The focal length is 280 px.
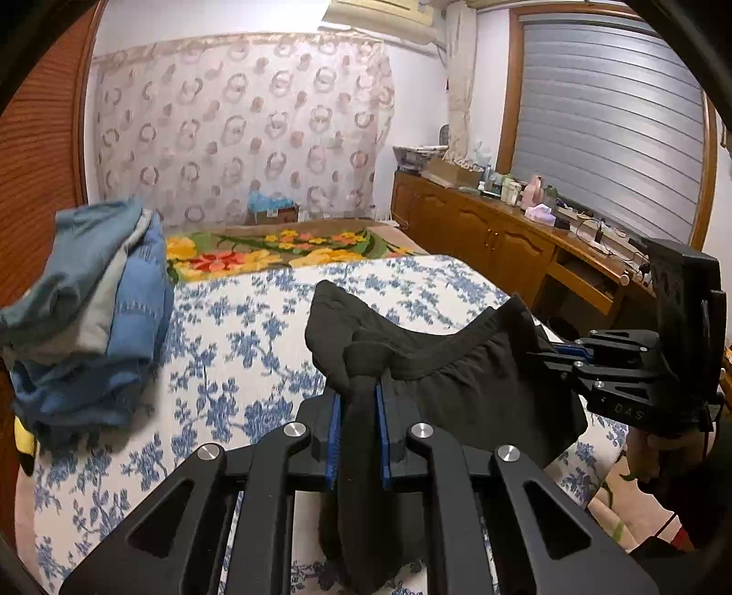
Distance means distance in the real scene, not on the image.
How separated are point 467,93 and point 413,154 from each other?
65.5 centimetres

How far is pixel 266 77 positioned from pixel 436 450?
82.13 inches

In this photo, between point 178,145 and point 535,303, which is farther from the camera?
point 178,145

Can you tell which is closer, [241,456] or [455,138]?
[241,456]

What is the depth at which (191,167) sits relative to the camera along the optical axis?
148.4 cm

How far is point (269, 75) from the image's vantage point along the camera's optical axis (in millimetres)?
1320

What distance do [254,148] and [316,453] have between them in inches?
78.26

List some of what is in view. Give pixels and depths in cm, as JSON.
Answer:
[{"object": "bed", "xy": [255, 329], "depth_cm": 29.8}]

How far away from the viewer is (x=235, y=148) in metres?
1.535

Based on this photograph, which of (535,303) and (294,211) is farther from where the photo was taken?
(294,211)

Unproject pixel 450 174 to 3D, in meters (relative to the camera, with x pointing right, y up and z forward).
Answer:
(0.576, 0.823, 1.544)

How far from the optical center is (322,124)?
1638 millimetres

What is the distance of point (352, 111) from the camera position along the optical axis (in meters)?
1.642

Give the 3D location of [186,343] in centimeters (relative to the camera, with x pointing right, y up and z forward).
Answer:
(-18.5, -3.8, 26.5)

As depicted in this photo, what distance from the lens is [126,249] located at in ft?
0.635

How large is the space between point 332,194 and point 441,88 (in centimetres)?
128.9

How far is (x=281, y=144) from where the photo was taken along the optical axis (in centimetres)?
163.0

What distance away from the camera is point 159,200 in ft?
4.948
